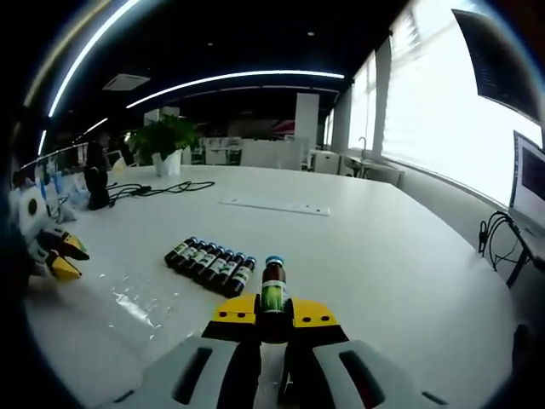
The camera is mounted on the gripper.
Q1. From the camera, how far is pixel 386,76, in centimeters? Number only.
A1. 162.5

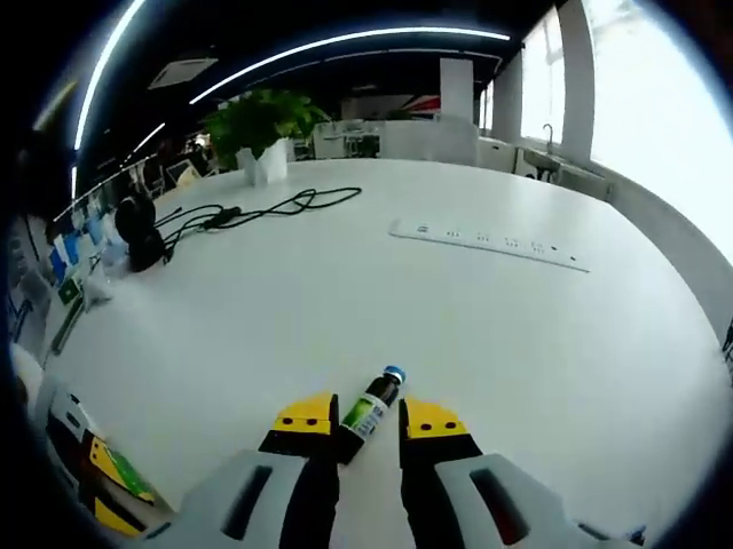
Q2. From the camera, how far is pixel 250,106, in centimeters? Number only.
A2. 44.5

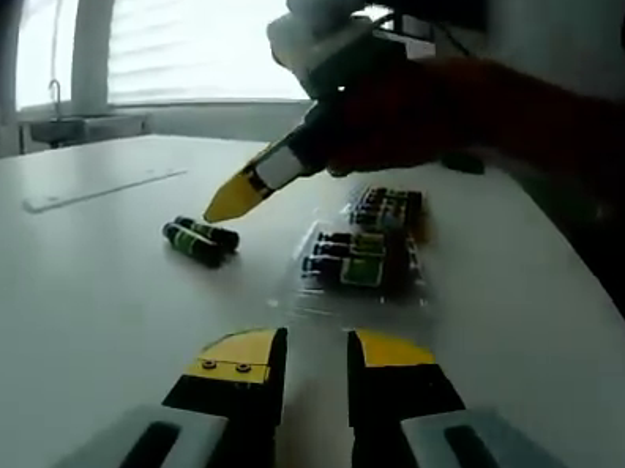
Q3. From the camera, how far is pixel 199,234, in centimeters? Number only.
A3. 28.1

